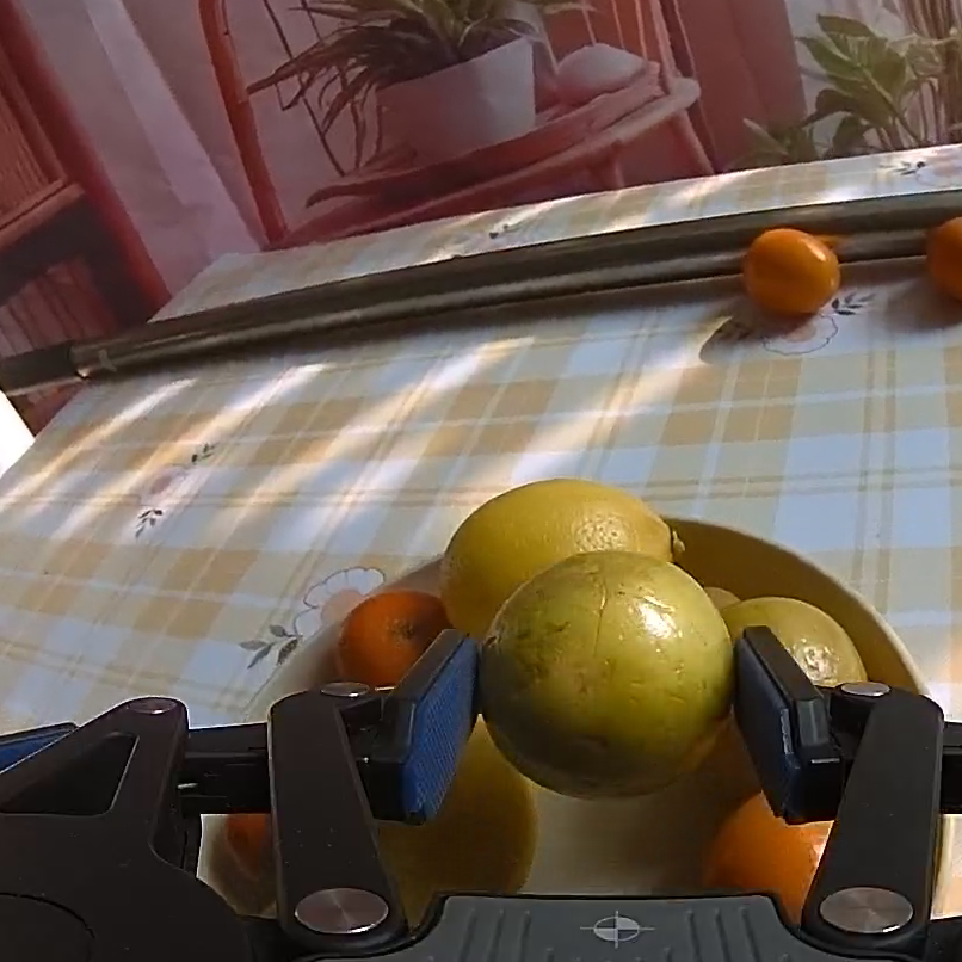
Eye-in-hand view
Q1. Pushed sideways the long way to the frame's border, which border does the bowl at pixel (649, 842) hit, left or right?
A1. left

Q2. If you kept only the pixel columns with index above width / 2, would the part of the bowl at pixel (649, 842) still be visible?
A2. yes

